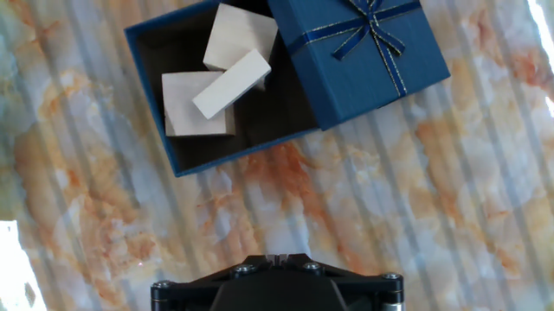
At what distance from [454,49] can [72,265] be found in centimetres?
49.0

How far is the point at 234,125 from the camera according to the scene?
424mm

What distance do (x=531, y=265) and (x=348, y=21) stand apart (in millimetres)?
335

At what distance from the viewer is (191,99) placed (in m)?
0.37

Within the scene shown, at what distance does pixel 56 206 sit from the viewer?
0.45m

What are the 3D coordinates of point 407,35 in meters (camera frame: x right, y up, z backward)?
(0.124, 0.122, -0.382)

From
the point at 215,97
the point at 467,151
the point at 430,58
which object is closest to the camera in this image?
the point at 215,97

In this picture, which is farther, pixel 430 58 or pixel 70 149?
pixel 70 149

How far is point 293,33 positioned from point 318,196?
0.594 feet

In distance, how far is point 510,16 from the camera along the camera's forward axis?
0.43m

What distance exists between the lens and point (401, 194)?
1.427 feet

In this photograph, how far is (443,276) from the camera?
0.44 metres

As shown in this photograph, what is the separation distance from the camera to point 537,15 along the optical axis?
0.42 meters

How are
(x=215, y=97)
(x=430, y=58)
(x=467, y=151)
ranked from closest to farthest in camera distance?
(x=215, y=97) < (x=430, y=58) < (x=467, y=151)

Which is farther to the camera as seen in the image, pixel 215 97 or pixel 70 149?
pixel 70 149

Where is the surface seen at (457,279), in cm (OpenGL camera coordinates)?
(19.7, -13.2, -43.6)

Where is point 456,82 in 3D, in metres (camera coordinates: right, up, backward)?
(0.193, 0.086, -0.429)

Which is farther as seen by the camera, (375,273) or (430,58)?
(375,273)

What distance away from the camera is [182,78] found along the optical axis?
1.227ft

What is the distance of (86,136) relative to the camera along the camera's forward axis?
442 mm

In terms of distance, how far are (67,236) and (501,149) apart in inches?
19.43

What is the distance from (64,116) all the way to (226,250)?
23.6cm

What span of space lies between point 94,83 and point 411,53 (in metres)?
0.34
